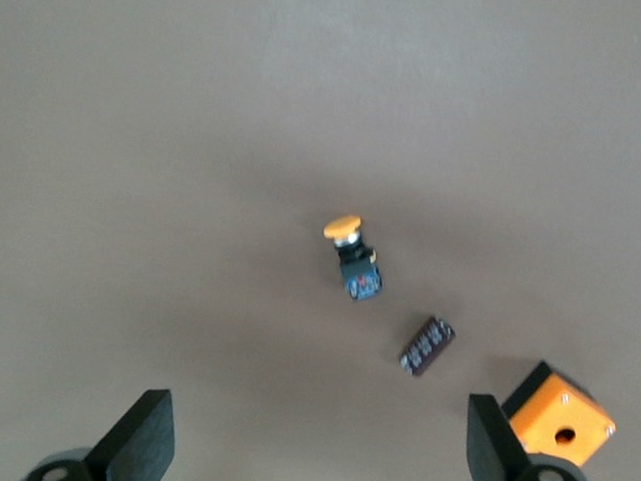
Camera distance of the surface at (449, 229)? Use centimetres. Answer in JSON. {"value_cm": 51.3}
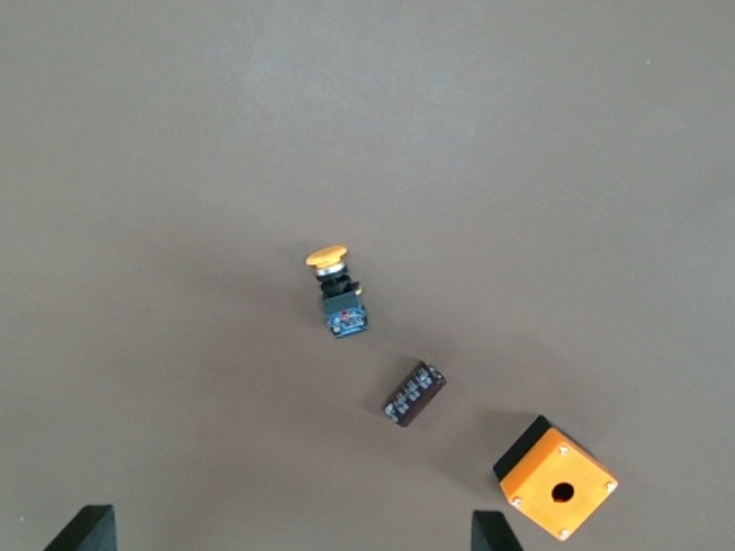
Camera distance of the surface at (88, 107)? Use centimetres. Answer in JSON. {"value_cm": 54.3}
